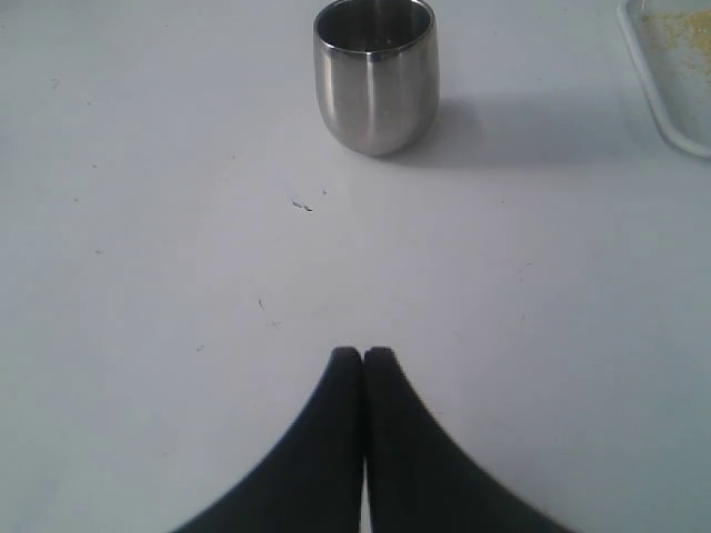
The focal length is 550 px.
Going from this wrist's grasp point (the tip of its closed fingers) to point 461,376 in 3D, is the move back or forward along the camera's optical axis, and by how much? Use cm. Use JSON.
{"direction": "forward", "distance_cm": 11.8}

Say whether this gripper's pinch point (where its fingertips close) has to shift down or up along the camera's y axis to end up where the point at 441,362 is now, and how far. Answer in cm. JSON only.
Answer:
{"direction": "down", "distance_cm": 2.2}

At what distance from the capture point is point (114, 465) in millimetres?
225

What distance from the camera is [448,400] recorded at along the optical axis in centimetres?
23.0

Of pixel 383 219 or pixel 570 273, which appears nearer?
pixel 570 273

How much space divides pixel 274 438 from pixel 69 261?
0.540 ft

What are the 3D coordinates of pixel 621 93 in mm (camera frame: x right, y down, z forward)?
(179, -99, 368)

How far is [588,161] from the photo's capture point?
0.326 m

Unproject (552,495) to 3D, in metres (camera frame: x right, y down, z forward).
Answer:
(0.073, 0.093, 0.201)

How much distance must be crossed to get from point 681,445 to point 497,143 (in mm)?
197

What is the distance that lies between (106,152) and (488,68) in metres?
0.278

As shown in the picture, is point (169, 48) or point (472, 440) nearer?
point (472, 440)

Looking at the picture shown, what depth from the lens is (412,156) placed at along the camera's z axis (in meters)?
0.345

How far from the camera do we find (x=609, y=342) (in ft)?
0.796

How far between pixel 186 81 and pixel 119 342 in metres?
0.242

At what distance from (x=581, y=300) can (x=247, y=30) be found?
14.44 inches

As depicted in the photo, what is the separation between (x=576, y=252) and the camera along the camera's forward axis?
0.279 m

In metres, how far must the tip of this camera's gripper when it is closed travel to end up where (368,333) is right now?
0.138

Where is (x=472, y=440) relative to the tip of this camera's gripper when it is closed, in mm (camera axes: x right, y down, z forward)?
(46, 47, 98)

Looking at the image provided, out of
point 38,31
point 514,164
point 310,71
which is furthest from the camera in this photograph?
point 38,31

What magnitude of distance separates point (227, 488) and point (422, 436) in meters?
0.161

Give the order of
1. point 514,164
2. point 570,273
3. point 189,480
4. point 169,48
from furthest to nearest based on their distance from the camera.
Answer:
point 169,48
point 514,164
point 570,273
point 189,480

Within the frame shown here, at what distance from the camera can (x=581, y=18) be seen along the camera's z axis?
43.9 cm

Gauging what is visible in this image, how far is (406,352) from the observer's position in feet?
0.814

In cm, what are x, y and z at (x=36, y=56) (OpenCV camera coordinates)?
(-27.8, -16.3, 48.4)

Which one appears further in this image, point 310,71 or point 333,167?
point 310,71

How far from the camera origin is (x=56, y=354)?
26.4 centimetres
